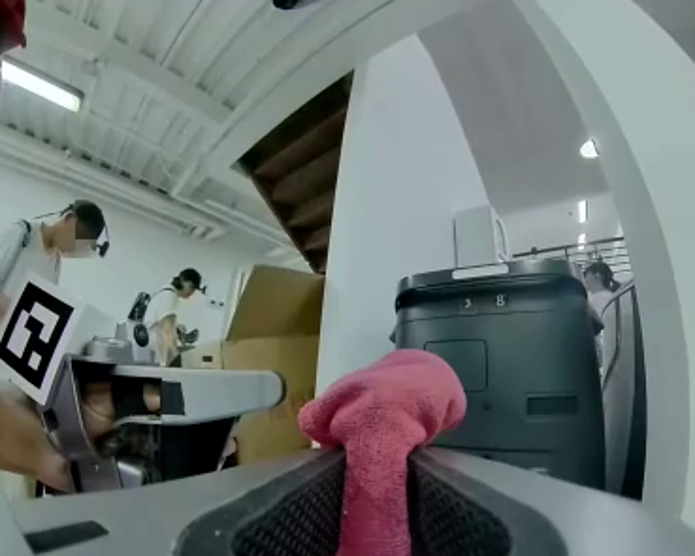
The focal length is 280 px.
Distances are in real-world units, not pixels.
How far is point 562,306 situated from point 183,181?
9.539ft

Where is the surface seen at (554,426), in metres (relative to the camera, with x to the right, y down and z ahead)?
(0.439, 0.312, 0.460)

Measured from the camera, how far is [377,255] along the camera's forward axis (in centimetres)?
109.3

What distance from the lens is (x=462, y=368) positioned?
24.05 inches

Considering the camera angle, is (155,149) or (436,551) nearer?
(436,551)

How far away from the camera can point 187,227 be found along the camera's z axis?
321.6 cm

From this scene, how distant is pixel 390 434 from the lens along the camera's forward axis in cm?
9.2

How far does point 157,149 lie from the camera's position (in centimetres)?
240.8

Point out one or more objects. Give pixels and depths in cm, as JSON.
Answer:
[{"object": "pink cloth", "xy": [383, 394], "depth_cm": 9.9}]

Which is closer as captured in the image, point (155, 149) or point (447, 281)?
point (447, 281)

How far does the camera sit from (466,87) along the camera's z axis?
269.3 cm

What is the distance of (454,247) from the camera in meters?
1.82

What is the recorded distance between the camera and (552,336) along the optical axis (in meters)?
0.53

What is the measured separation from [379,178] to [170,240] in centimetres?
296.3

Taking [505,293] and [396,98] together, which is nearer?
[505,293]

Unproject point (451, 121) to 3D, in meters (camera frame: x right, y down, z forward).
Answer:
(0.968, -1.537, 2.486)

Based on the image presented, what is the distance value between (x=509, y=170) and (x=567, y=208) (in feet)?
5.08

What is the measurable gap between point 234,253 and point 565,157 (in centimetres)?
485.5
